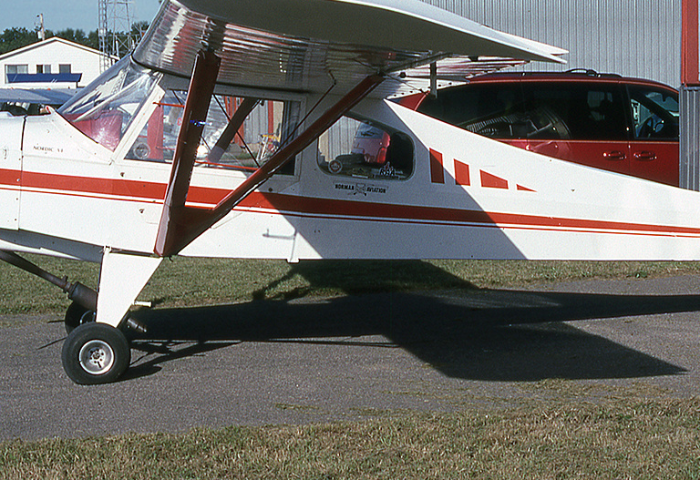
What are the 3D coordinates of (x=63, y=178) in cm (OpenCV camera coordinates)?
(-194, -41, 676)

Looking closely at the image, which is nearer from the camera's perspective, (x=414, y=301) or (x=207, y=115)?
(x=207, y=115)

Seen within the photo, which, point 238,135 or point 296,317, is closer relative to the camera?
point 238,135

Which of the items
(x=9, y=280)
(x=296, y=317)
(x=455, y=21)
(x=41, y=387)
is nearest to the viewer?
(x=455, y=21)

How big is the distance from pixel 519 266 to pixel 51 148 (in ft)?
20.0

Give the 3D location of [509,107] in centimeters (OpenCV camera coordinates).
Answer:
(189, -158, 1148)

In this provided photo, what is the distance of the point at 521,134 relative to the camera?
37.3 feet

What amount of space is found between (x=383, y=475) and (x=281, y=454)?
0.58 m

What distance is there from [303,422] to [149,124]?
256cm

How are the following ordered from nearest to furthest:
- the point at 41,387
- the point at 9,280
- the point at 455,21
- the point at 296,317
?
1. the point at 455,21
2. the point at 41,387
3. the point at 296,317
4. the point at 9,280

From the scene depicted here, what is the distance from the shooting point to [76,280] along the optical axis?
10.8 metres

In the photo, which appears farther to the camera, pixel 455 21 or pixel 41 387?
pixel 41 387

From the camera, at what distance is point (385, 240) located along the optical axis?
725 cm

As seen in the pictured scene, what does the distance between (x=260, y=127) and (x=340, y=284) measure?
361 cm

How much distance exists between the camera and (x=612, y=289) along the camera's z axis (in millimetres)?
9774

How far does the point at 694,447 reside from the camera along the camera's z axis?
187 inches

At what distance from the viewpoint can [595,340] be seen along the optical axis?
7.41 metres

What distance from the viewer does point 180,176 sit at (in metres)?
6.29

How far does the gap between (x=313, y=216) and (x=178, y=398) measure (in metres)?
1.77

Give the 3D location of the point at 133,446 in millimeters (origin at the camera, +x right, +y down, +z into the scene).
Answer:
(-1085, 1041, 4983)

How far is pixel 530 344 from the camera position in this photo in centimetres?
737

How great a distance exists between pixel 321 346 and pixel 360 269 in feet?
13.3

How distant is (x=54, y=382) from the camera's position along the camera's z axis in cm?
655
